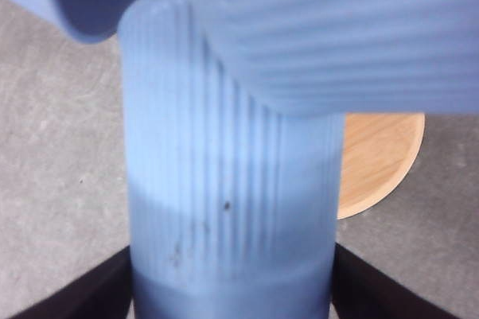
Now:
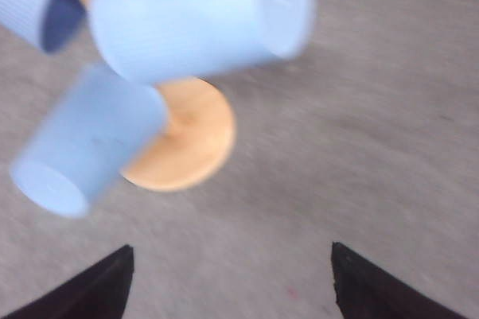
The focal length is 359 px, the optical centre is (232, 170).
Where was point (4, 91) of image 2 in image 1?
[77, 73]
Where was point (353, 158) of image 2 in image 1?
out of view
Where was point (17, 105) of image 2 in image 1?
[95, 92]
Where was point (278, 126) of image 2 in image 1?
out of view
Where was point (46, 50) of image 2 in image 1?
[90, 39]
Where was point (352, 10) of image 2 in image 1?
out of view
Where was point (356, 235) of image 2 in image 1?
out of view
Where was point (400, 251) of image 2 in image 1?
out of view
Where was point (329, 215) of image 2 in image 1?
out of view
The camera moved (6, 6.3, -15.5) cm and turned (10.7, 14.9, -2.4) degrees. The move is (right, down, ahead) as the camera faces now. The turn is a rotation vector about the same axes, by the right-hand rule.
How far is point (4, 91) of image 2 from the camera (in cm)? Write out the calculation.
Match in image 1: (77, 73)
Lens distortion: small
With the camera's turn undone = (77, 73) rotated by (-10.7, -14.9, 2.4) degrees = (-38, 124)
Disparity in x = -38 - 4 = -42 px
Pixels from centre = -38 - 232 = -270 px
Depth = (focal length × move right - pixels from centre × move ahead) / disparity = (359 × 6 - (-270) × (-15.5)) / (-42) = (2154 - 4185) / (-42) = -2031 / (-42) = 48.4 cm
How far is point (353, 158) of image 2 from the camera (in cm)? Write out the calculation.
Match in image 1: out of view, so can't triangulate
Depth by eye ≈ 40.2 cm
